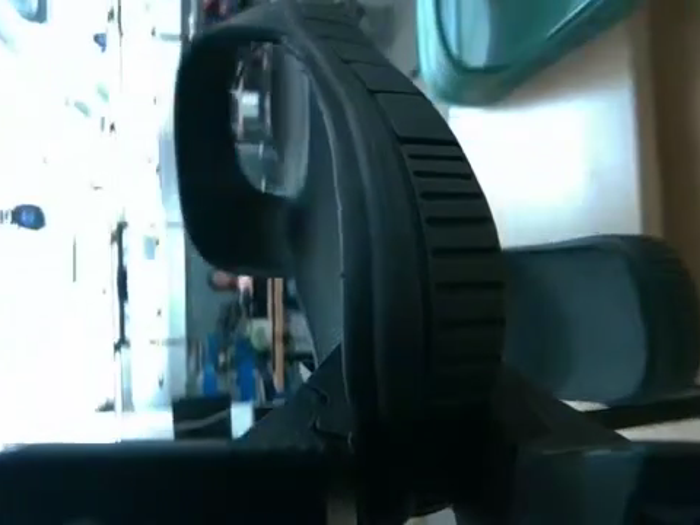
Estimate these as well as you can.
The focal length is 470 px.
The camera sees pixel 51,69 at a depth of 2821 millimeters.
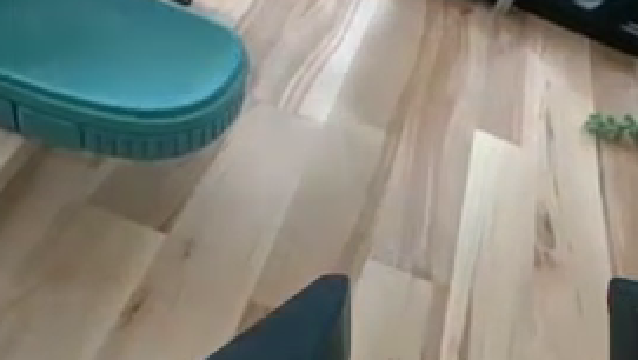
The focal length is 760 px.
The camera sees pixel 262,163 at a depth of 415 millimeters.
